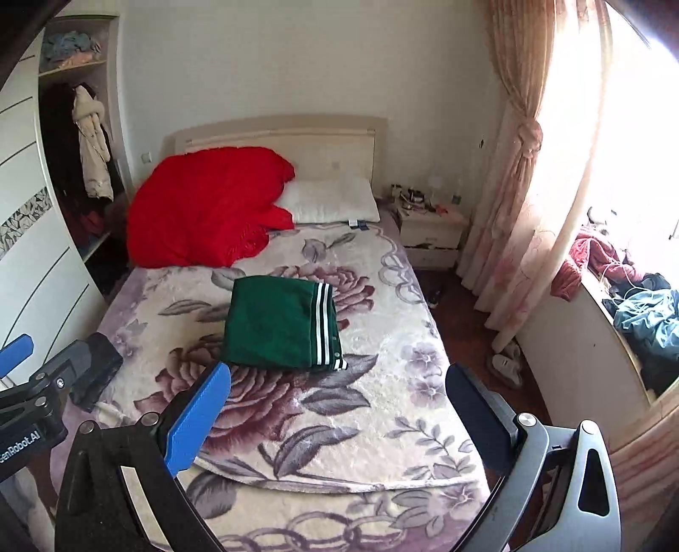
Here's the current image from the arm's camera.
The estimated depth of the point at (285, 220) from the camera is 117.5 cm.
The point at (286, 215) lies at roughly 118.1 cm from the camera.
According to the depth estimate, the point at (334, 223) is 125.3 cm from the camera.
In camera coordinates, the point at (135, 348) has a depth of 67.7 cm.
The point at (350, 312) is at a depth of 86.0 cm.
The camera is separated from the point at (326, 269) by 102.0 cm.
